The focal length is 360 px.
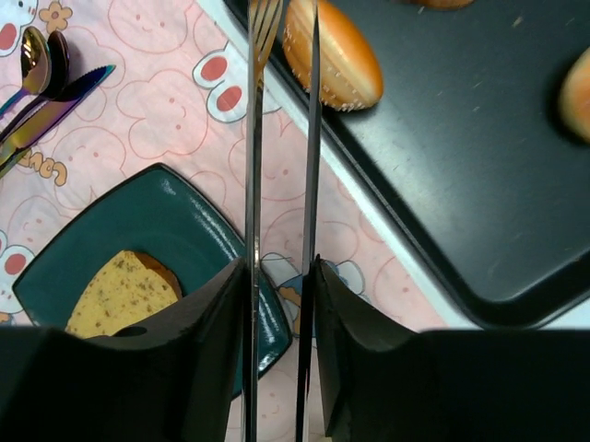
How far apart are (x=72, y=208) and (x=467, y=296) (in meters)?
0.318

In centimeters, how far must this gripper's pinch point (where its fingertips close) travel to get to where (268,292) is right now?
11.8

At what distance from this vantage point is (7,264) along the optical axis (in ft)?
1.029

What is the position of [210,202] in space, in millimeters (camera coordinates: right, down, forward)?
(-63, -18, 268)

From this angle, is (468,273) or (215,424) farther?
(468,273)

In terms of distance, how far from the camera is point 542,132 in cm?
24.7

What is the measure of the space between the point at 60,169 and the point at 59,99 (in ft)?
0.186

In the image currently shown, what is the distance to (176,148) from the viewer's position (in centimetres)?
28.2

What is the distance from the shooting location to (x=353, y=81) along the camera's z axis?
22.0 centimetres

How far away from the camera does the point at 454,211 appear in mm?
260

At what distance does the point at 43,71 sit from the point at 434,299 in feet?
1.134

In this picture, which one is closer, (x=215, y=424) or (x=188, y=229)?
(x=215, y=424)

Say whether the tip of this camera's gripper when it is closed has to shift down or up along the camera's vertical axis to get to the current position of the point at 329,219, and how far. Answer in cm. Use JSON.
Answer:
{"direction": "up", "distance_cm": 2.2}

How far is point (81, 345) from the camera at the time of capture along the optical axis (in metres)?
0.040

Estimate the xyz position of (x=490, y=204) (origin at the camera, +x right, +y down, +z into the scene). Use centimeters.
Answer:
(14.0, -1.5, 25.7)

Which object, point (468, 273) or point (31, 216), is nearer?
point (468, 273)

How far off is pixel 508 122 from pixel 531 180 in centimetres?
4.3

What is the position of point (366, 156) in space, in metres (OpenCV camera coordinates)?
(0.052, -0.051, 0.264)

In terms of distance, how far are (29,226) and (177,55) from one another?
0.192 meters

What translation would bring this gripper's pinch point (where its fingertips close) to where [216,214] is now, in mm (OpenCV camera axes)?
(-52, -26, 115)

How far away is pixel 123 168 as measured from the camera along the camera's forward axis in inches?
11.35

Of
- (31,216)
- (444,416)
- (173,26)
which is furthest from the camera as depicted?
(31,216)

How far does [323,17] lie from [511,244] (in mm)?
200

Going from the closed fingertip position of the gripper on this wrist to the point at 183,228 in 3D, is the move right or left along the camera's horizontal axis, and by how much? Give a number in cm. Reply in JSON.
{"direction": "left", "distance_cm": 7.7}

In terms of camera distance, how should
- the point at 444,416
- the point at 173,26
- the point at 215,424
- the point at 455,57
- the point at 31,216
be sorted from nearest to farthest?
the point at 444,416, the point at 215,424, the point at 455,57, the point at 173,26, the point at 31,216

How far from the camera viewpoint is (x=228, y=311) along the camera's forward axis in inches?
4.18

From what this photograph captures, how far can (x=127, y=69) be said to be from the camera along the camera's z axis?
0.925ft
